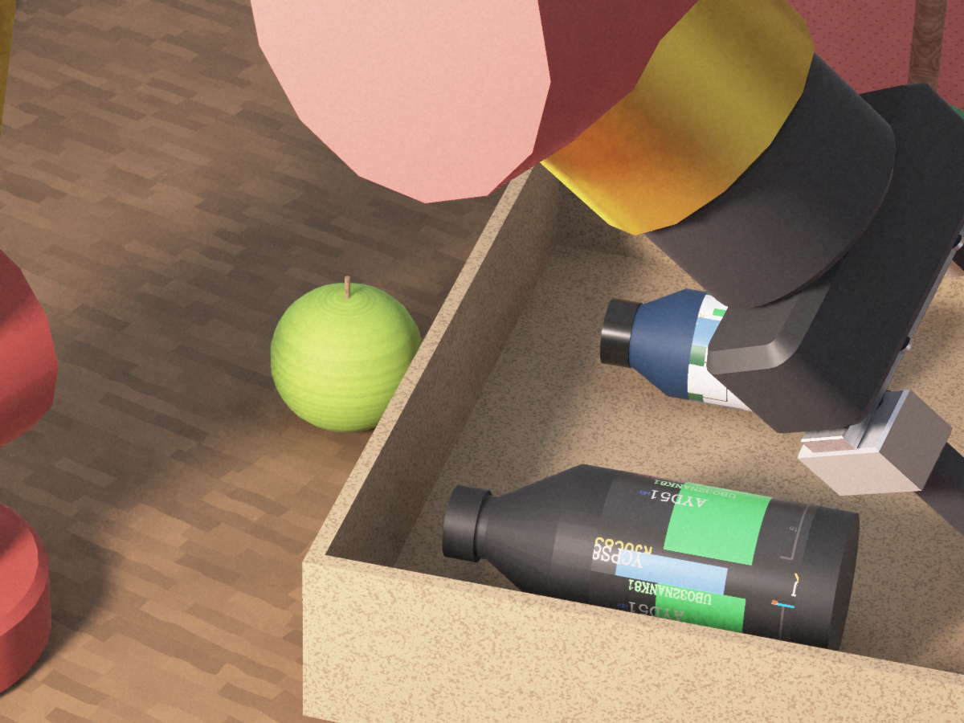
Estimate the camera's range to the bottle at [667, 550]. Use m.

1.4 meters

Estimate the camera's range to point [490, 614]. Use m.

1.3 meters

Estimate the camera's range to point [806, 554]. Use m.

1.3 meters

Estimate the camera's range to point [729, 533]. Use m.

1.4 meters

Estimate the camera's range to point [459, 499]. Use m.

1.4 meters

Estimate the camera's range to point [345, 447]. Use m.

1.5 meters

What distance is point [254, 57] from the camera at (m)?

1.8 meters

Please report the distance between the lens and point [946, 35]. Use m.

3.4 meters

